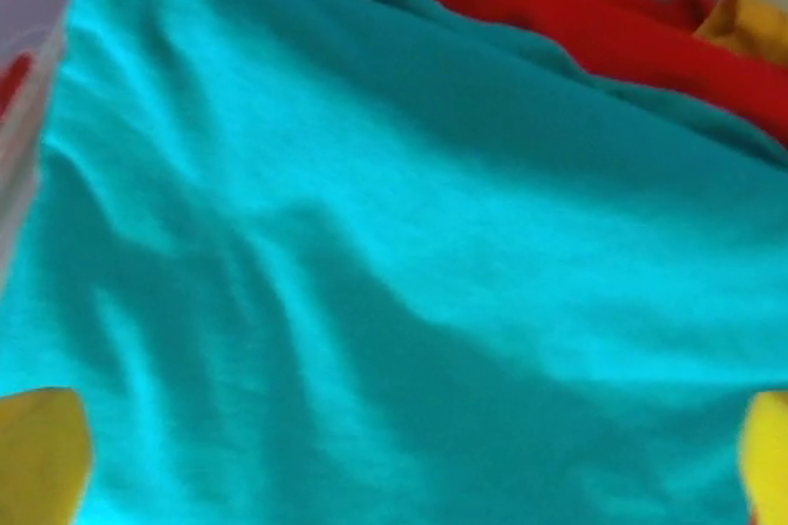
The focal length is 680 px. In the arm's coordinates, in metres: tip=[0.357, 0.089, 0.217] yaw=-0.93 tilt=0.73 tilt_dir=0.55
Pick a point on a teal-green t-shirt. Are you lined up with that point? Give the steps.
Teal-green t-shirt: pixel (424, 275)
Where the gripper would land if it went straight down: (389, 351)
Gap right in the picture ~ 0.008 m
Gap up in the picture ~ 0.020 m
Picture right, in the arm's axes = (cos(yaw), sin(yaw)) = (cos(-0.93), sin(-0.93)) = (0.598, -0.802)
Picture up, in the arm's axes = (-sin(yaw), cos(yaw)) = (0.802, 0.598)
Move = gap right * picture right + gap up * picture up = 0.008 * (0.598, -0.802) + 0.020 * (0.802, 0.598) = (0.021, 0.006) m
Goal = tip + move = (0.357, 0.089) + (0.021, 0.006) = (0.378, 0.095) m
Length of the move = sqrt(0.021**2 + 0.006**2) = 0.022 m
Lined up (within 0.02 m)? 0.022 >= 0.02, so no
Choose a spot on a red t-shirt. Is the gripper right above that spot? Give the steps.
Red t-shirt: pixel (631, 59)
Where the gripper would land if it went straight down: (389, 351)
Gap right in the picture ~ 0.066 m
Gap up in the picture ~ 0.082 m
Picture right, in the arm's axes = (cos(yaw), sin(yaw)) = (cos(-0.93), sin(-0.93)) = (0.598, -0.802)
Picture up, in the arm's axes = (-sin(yaw), cos(yaw)) = (0.802, 0.598)
Move = gap right * picture right + gap up * picture up = 0.066 * (0.598, -0.802) + 0.082 * (0.802, 0.598) = (0.105, -0.004) m
Goal = tip + move = (0.357, 0.089) + (0.105, -0.004) = (0.462, 0.085) m
Length of the move = sqrt(0.105**2 + (-0.004)**2) = 0.105 m
Lined up (within 0.02 m)? 0.105 >= 0.02, so no
